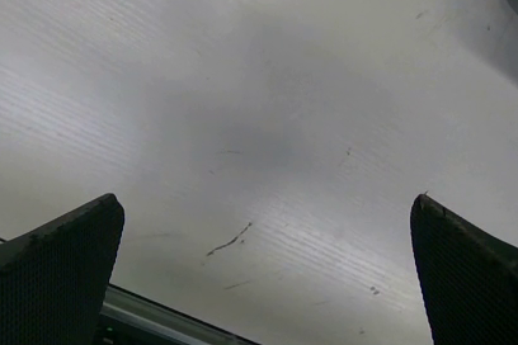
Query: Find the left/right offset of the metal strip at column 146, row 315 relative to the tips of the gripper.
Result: That's 9.4cm left.
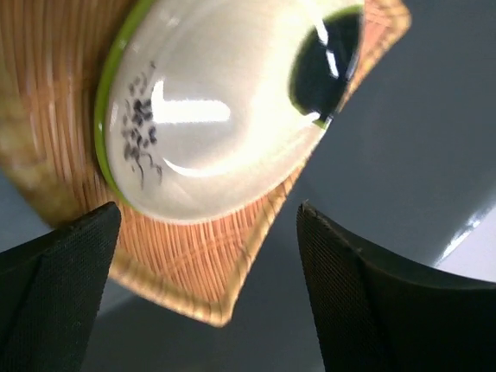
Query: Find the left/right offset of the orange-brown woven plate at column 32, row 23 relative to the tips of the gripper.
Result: That's 5.0cm left.
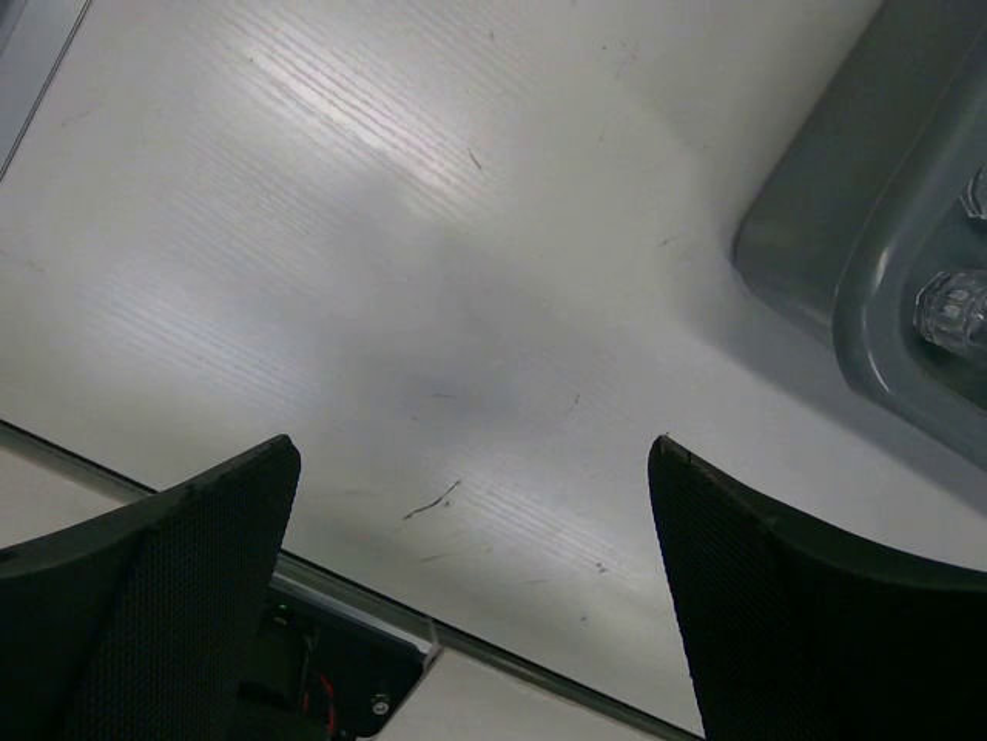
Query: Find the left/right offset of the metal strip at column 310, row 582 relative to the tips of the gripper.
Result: That's 10.4cm left.
